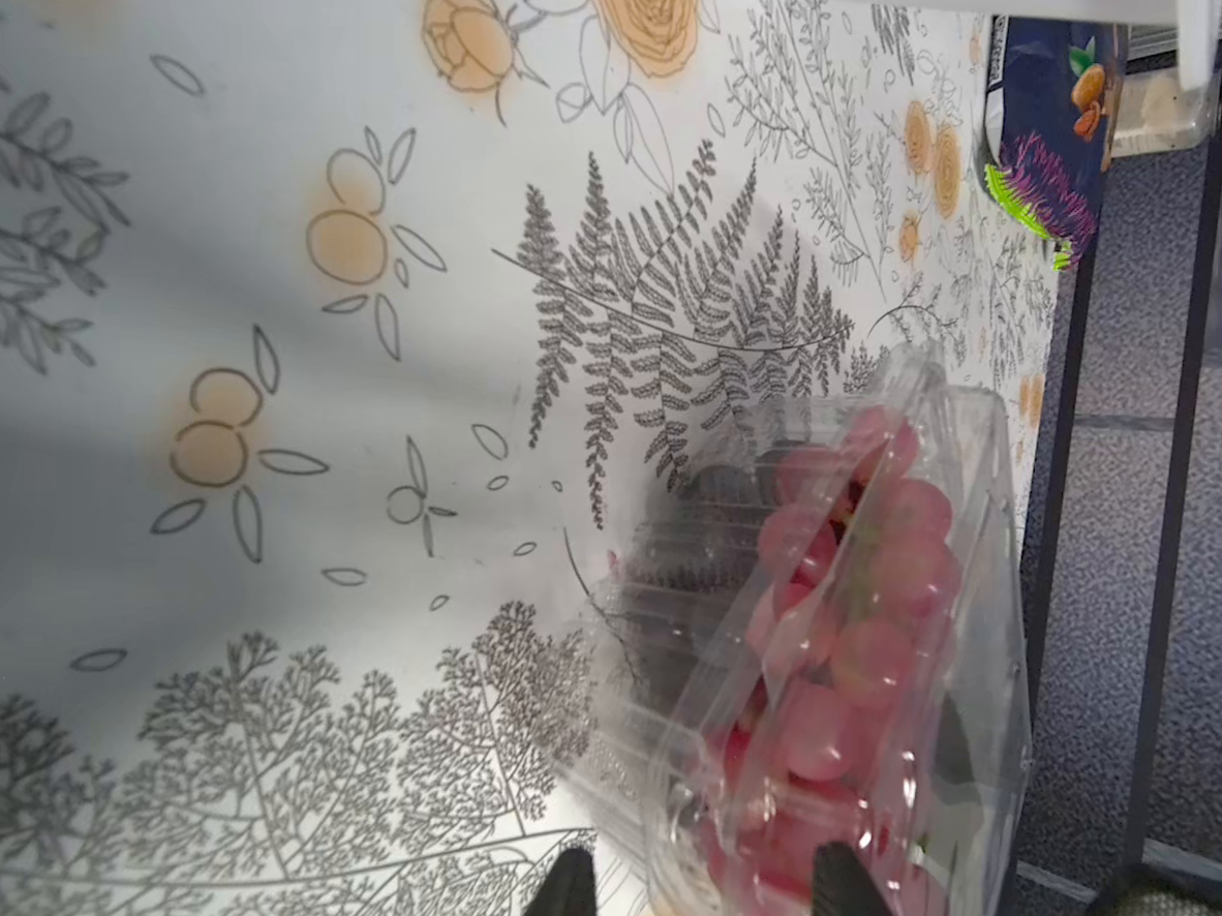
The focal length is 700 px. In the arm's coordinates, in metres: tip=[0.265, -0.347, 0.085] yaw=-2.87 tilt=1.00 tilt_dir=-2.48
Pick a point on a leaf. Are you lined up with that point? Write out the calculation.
Leaf: pixel (179, 515)
Going straight down, the gripper lands at: (414, 735)
Error right in the picture: about -0.034 m
Error up in the picture: about 0.046 m
Picture right, in the arm's axes = (cos(yaw), sin(yaw)) = (cos(-2.87), sin(-2.87)) = (-0.963, -0.268)
Picture up, in the arm's axes = (-sin(yaw), cos(yaw)) = (0.268, -0.963)
Move = error right * picture right + error up * picture up = -0.034 * (-0.963, -0.268) + 0.046 * (0.268, -0.963) = (0.045, -0.035) m
Target = tip + move = (0.265, -0.347) + (0.045, -0.035) = (0.310, -0.382) m
Length of the move = sqrt(0.045^2 + (-0.035)^2) = 0.057 m
Lined up (within 0.02 m)? 0.057 >= 0.02, so no
